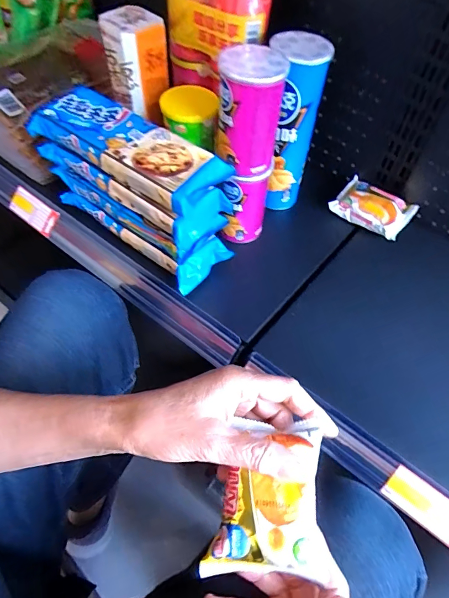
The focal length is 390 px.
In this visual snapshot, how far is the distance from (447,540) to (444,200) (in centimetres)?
43.5

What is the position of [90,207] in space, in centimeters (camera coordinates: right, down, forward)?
(-17.9, -12.2, 53.8)

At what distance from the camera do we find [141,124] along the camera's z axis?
449 millimetres

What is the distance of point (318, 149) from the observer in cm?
64.1

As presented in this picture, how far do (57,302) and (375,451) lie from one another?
0.370 m

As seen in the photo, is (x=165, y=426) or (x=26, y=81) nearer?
(x=165, y=426)

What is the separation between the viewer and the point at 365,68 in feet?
1.728

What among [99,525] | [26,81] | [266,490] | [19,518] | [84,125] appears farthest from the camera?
[99,525]

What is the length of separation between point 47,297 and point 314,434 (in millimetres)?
298

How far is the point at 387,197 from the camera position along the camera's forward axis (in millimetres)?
589

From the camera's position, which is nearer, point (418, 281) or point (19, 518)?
point (19, 518)

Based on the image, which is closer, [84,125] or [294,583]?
[294,583]

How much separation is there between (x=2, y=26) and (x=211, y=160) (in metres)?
0.481

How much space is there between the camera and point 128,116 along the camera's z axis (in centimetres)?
45.5

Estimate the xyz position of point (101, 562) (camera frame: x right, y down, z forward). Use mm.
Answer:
(-214, 459, 656)

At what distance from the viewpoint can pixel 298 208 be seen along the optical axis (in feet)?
2.300

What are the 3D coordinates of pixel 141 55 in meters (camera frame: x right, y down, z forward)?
(-0.095, -0.277, 0.466)

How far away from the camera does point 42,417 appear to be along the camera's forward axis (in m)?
0.279

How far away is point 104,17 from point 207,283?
426 millimetres

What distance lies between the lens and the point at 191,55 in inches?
21.14

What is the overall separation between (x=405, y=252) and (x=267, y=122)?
28.4 centimetres

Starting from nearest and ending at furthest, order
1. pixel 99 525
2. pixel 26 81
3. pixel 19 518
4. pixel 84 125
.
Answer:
pixel 19 518 → pixel 84 125 → pixel 26 81 → pixel 99 525

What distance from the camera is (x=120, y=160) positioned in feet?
1.379
